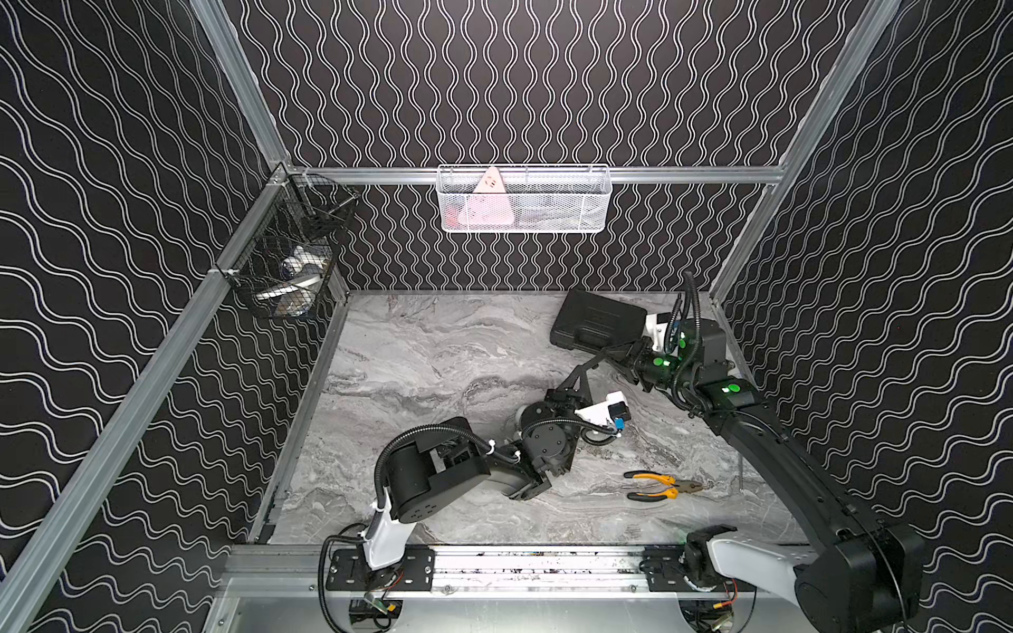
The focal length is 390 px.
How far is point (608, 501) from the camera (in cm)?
85.0
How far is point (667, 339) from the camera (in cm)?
64.5
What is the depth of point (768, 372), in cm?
102.6
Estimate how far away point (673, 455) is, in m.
0.91
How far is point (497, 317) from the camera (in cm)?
117.0
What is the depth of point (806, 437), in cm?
88.3
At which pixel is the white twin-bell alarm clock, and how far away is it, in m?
(547, 443), 0.635 m
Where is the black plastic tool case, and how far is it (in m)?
(585, 322), 1.090 m
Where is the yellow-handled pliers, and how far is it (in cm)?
(675, 485), 85.8 cm
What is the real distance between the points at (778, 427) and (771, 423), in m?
0.009
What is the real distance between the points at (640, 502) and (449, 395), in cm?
50.5
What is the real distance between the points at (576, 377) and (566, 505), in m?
0.28
